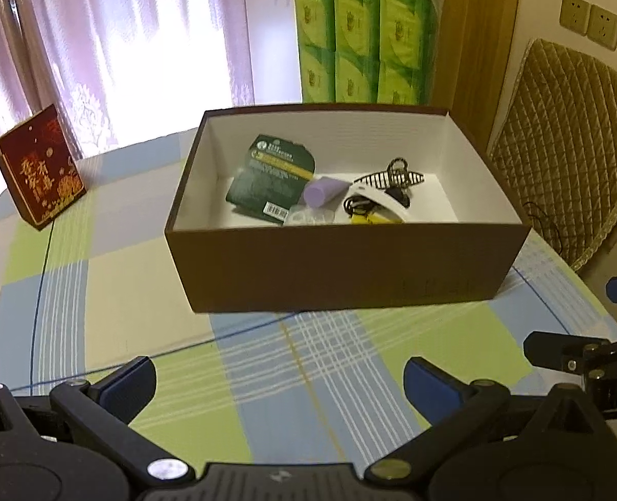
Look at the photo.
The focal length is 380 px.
Q: How much distance separates the camera from the spot at pixel (410, 129)?
A: 0.23 metres
B: 0.05 metres
C: 0.49 metres
D: 0.10 metres
A: C
Q: Report the depth value at the spot at pixel (446, 248).
A: 0.33 metres
B: 0.65 metres
A: A
Q: What's the depth of the spot at pixel (328, 231) in this frame?
A: 0.12 metres
B: 0.19 metres
C: 0.30 metres
A: C
Q: Camera distance of the spot at pixel (200, 57)?
A: 0.76 metres
B: 2.14 metres
C: 1.27 metres
D: 0.45 metres
A: C
Q: Tell me if the spot at pixel (124, 40) is nearer to the camera than 2 metres.
A: Yes
B: No
A: A
Q: What's the camera depth reading for the spot at pixel (161, 423)?
A: 0.29 metres
B: 0.15 metres
A: A
